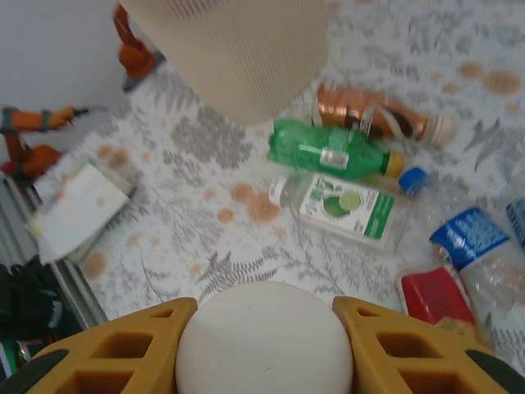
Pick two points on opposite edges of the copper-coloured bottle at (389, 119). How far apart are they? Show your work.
Physical span ≈ 16.2 cm
Opposite edges: (316, 100), (451, 135)
Span in the image = √((451 - 316)² + (135 - 100)²) = 139 px
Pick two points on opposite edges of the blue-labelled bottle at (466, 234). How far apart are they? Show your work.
Physical span ≈ 5.7 cm
Opposite edges: (439, 255), (489, 217)
Span in the image = √((489 - 439)² + (255 - 217)²) = 63 px
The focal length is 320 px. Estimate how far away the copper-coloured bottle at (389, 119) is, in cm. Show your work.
Distance = focal length · physical span / span in the image = 320 · 16.2 / 139 = 37.3 cm
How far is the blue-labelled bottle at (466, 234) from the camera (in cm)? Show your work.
Distance = focal length · physical span / span in the image = 320 · 5.7 / 63 = 29.0 cm
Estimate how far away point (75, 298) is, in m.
0.458
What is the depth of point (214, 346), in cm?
7.1
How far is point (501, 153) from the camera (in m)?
0.371
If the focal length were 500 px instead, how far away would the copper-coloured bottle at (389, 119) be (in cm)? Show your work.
Distance = focal length · physical span / span in the image = 500 · 16.2 / 139 = 58.3 cm
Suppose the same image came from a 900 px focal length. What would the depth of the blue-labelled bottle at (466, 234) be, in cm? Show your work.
Distance = focal length · physical span / span in the image = 900 · 5.7 / 63 = 81.4 cm
